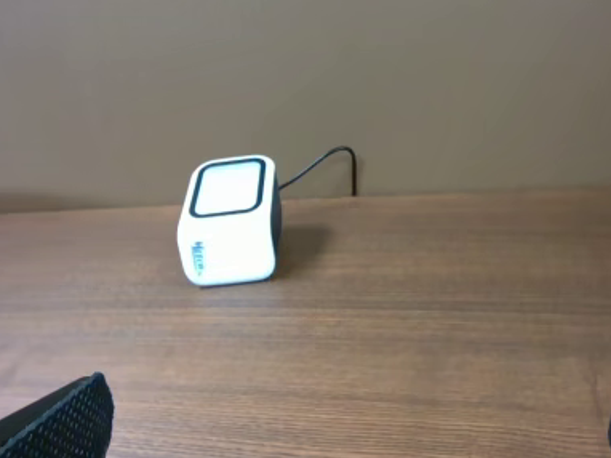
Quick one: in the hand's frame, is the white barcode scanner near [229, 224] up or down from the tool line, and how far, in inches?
Down 5.4 inches.
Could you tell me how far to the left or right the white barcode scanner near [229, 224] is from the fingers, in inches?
Left 4.9 inches.
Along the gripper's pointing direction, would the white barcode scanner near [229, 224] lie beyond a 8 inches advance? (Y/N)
Y.
